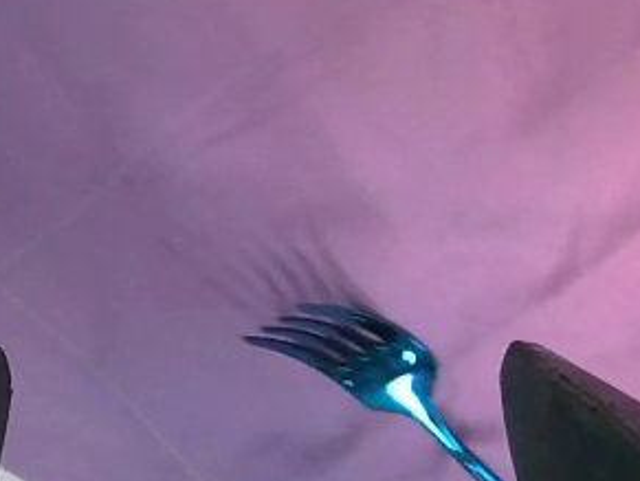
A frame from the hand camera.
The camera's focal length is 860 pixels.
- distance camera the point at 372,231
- Depth: 19.2 centimetres.
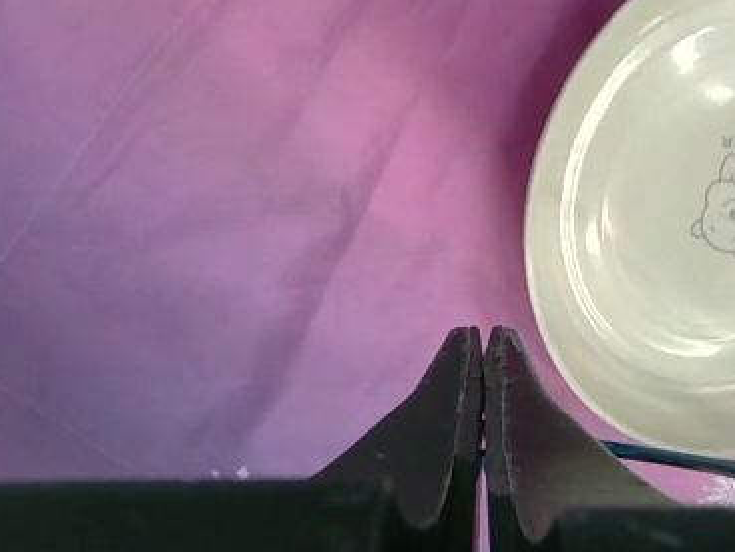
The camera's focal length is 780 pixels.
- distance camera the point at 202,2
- Depth: 24.4 centimetres.
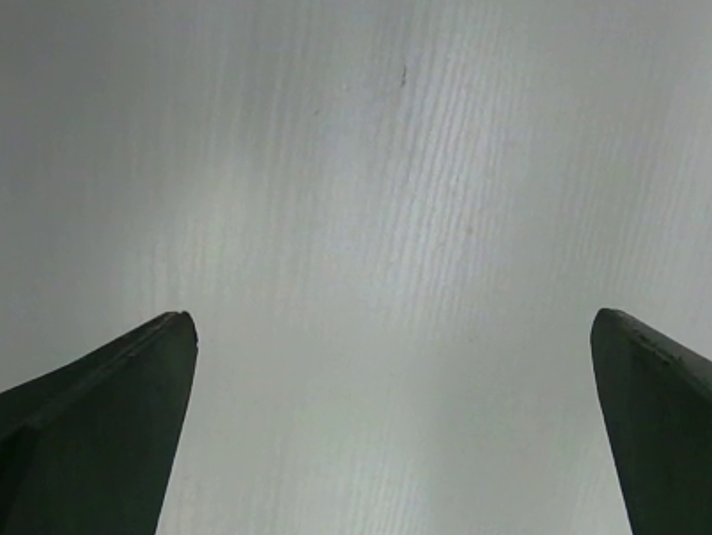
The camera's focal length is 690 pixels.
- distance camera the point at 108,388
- Depth: 10.8 centimetres.
